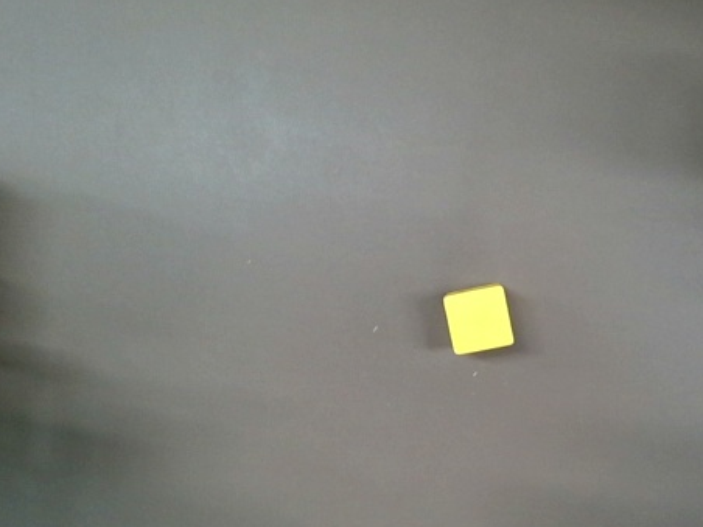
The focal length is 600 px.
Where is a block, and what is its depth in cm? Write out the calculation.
Pixel: (479, 325)
Edge pixels: (472, 287), (484, 350)
Span in the image = √((484 - 472)² + (350 - 287)²) = 64 px
Actual span ≈ 5.2 cm
Distance from the camera = focal length · actual span / span in the image = 600 · 5.2 / 64 = 48.8 cm
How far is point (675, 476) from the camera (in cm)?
54.1
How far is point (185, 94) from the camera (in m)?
0.538
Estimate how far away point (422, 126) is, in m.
0.523
